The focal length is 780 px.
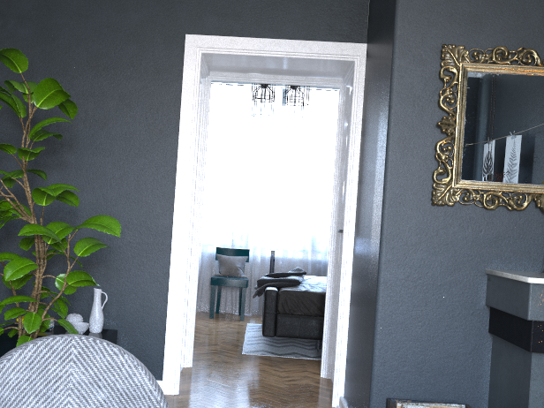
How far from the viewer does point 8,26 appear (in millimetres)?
4966

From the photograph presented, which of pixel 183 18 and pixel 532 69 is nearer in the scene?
pixel 532 69

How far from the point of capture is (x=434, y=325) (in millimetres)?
3812

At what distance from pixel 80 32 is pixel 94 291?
5.48ft

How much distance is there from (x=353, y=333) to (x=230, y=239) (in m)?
5.00

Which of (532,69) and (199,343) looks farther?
(199,343)

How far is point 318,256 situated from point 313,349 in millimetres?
2442

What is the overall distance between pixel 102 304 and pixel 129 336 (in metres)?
0.27

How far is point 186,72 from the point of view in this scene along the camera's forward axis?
4933 mm

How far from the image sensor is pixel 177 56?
4975 mm

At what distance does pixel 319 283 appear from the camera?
7.14 m

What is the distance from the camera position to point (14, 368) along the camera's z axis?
1.77 m

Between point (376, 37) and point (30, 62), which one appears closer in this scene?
point (376, 37)

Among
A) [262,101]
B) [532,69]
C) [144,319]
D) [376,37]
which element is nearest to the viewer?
[532,69]

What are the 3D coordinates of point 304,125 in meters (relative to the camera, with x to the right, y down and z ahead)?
(0.38, -0.94, 9.50)

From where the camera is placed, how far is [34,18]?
497 cm

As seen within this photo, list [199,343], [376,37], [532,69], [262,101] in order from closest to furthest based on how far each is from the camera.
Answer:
[532,69] → [376,37] → [199,343] → [262,101]

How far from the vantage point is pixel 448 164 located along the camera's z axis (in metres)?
3.80

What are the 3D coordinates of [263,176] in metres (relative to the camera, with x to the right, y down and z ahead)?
(-0.11, -0.34, 9.54)

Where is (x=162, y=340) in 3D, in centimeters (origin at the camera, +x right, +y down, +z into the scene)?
(-70, 87, 493)

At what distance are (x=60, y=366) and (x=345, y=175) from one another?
4.16 meters

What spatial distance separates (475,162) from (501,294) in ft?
2.13

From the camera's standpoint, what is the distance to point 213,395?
4.97 m
